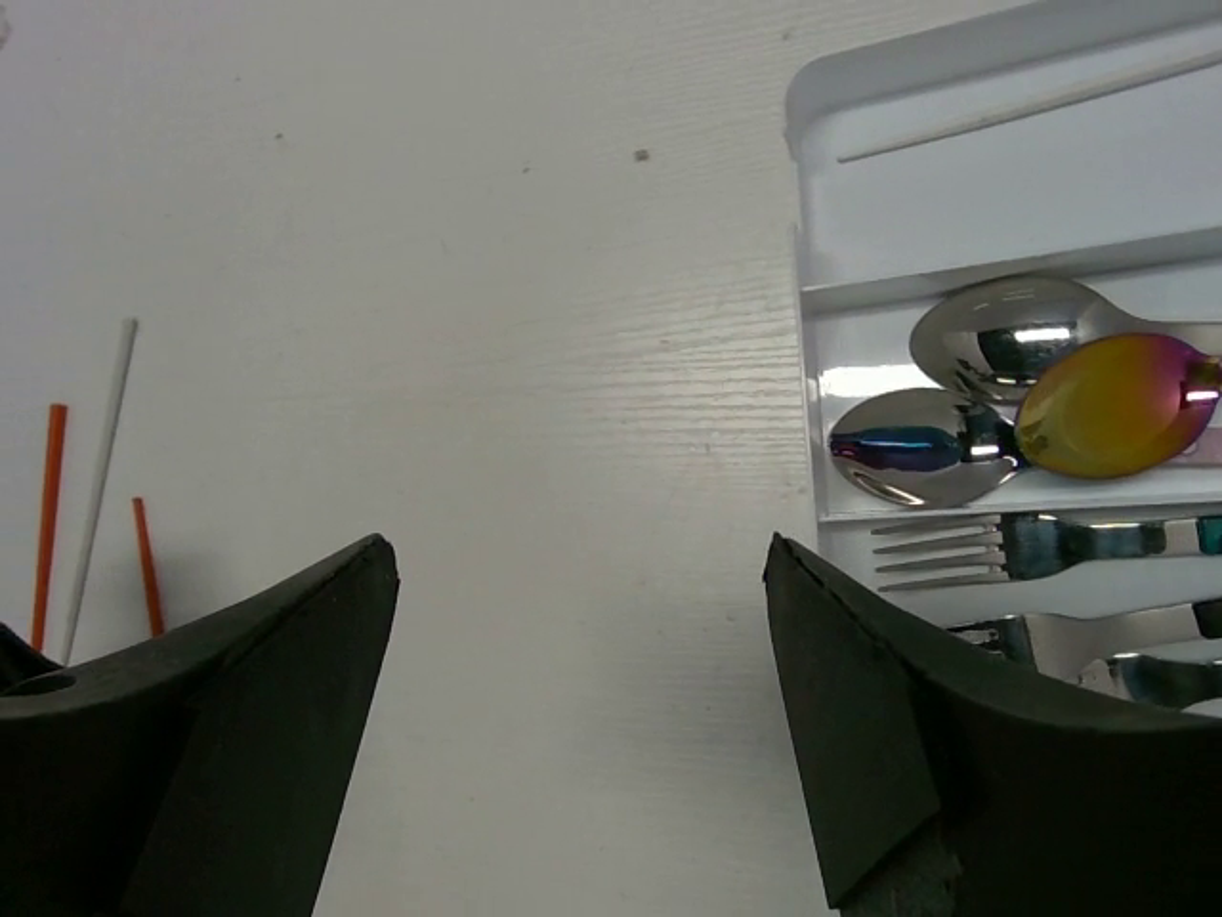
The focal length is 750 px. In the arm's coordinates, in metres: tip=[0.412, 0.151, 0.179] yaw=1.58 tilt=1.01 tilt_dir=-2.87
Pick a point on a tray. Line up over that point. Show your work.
Tray: at (1096, 191)
Going straight down, the gripper lands at: (752, 539)
Gap right in the picture ≈ 0.121 m
Gap up in the picture ≈ 0.121 m
Picture right, in the arm's axes = (cos(yaw), sin(yaw)) = (cos(1.58), sin(1.58)) = (-0.009, 1.000)
Picture up, in the arm's axes = (-sin(yaw), cos(yaw)) = (-1.000, -0.009)
Move = gap right × picture right + gap up × picture up = 0.121 × (-0.009, 1.000) + 0.121 × (-1.000, -0.009) = (-0.122, 0.120) m
Goal = tip + move = (0.412, 0.151) + (-0.122, 0.120) = (0.290, 0.271) m
Distance to move = √((-0.122)² + 0.120²) = 0.171 m
Lined up before the move (within 0.02 m)? 0.171 ≥ 0.02, so no
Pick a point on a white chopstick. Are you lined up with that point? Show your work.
White chopstick: at (1089, 90)
Going straight down, the gripper lands at: (752, 539)
Gap right in the picture ≈ 0.120 m
Gap up in the picture ≈ 0.157 m
Picture right, in the arm's axes = (cos(yaw), sin(yaw)) = (cos(1.58), sin(1.58)) = (-0.009, 1.000)
Picture up, in the arm's axes = (-sin(yaw), cos(yaw)) = (-1.000, -0.009)
Move = gap right × picture right + gap up × picture up = 0.120 × (-0.009, 1.000) + 0.157 × (-1.000, -0.009) = (-0.158, 0.119) m
Goal = tip + move = (0.412, 0.151) + (-0.158, 0.119) = (0.254, 0.270) m
Distance to move = √((-0.158)² + 0.119²) = 0.198 m
Lined up (within 0.02 m)? 0.198 ≥ 0.02, so no
